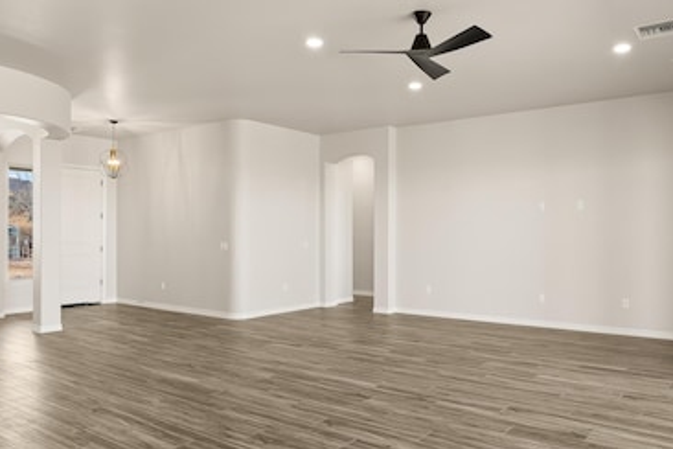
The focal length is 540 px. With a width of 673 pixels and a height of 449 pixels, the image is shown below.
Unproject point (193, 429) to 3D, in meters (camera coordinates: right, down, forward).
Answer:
(-0.96, 1.40, 3.72)

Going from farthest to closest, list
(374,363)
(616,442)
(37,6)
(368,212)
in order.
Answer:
(368,212) > (374,363) > (37,6) > (616,442)

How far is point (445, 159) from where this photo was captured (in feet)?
27.7

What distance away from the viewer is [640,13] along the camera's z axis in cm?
410

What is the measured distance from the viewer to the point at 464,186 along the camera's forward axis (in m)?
8.21

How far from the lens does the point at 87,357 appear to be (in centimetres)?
593

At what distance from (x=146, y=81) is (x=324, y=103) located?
7.37ft

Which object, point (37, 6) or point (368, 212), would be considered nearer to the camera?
point (37, 6)

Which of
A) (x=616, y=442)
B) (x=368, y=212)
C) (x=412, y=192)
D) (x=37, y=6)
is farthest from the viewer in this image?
(x=368, y=212)

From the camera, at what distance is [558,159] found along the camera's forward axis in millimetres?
7321

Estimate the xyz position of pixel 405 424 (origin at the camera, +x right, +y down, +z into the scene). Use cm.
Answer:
(49, 140, 372)

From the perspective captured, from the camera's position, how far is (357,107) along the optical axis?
24.6ft

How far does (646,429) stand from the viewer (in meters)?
3.52

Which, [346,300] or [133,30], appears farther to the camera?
[346,300]

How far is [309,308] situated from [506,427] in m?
6.02

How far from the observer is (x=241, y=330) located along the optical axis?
7.45 meters

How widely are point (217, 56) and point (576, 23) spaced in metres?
3.31

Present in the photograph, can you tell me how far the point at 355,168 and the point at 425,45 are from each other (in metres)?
7.34

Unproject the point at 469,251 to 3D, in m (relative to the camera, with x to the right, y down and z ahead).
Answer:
(2.06, 0.41, 8.13)

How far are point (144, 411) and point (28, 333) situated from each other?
4229mm

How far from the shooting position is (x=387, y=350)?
6.08m

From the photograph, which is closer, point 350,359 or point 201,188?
point 350,359

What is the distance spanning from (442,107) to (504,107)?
0.88 m
